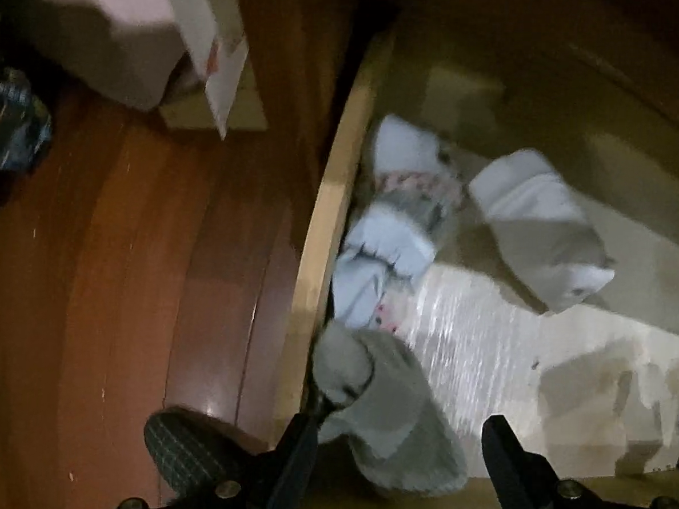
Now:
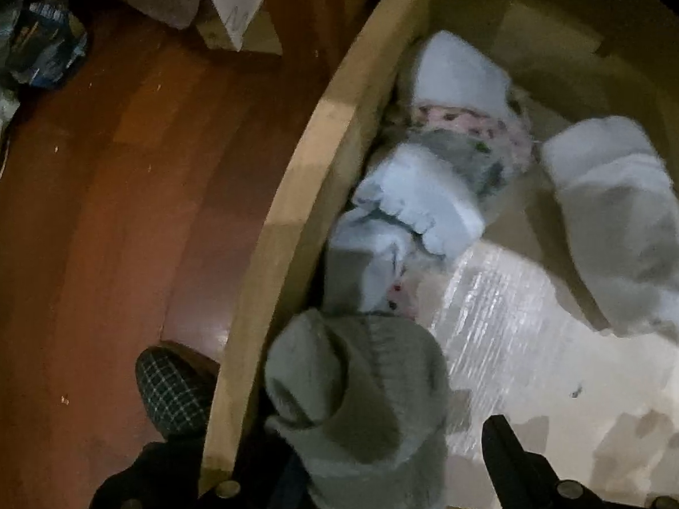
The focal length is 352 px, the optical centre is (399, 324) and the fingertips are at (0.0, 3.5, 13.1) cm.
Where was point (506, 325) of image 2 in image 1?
[467, 322]
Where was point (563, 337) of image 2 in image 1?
[513, 324]
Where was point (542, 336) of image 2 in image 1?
[497, 325]
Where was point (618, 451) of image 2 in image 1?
[584, 408]
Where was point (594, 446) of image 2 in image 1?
[562, 409]
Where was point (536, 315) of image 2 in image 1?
[488, 310]
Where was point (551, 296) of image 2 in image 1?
[497, 294]
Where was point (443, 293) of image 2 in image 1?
[415, 306]
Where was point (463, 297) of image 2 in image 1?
[431, 306]
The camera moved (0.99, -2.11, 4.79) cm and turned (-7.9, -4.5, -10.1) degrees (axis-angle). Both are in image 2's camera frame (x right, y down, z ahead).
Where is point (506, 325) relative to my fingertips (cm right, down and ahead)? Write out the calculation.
In image 1: (467, 322)
Lens distortion: small
With the camera's turn undone = (467, 322) rotated by (7.9, 4.5, 10.1) degrees = (500, 288)
Shift in y = 288 - 325 = -37 px
Pixels from centre = 288 - 324 = -36 px
Depth = (focal length * move down - pixels from centre * move ahead) / shift = (352 * (-2.11) - (-36) * 4.79) / (-37) = (-742.72 - (-172.44)) / (-37) = -570.28 / (-37) = 15.4 cm
Right of the camera = (x - centre x) * depth / focal length = (506 - 399) * 15.4 / 352 = 4.7 cm
Down from the camera = (y - centre y) * depth / focal length = (325 - 324) * 15.4 / 352 = 0.0 cm
Offset = (right, down, depth) - fingertips = (4.7, 0.0, 15.4) - (0.0, 3.5, 13.1) = (4.7, -3.5, 2.3) cm
Is that point where the fingertips would close? no
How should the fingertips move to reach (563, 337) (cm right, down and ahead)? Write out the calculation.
In image 1: (513, 324)
Lens distortion: small
With the camera's turn undone = (513, 324) rotated by (7.9, 4.5, 10.1) degrees = (548, 298)
Shift in y = 298 - 337 = -39 px
Pixels from centre = 298 - 324 = -26 px
Depth = (focal length * move down - pixels from centre * move ahead) / shift = (352 * (-2.11) - (-26) * 4.79) / (-39) = (-742.72 - (-124.54)) / (-39) = -618.18 / (-39) = 15.9 cm
Right of the camera ≈ 8.1 cm
Down from the camera ≈ 0.7 cm
Offset = (right, down, depth) - fingertips = (8.1, 0.7, 15.9) - (0.0, 3.5, 13.1) = (8.1, -2.8, 2.8) cm
Is that point where the fingertips would close? no
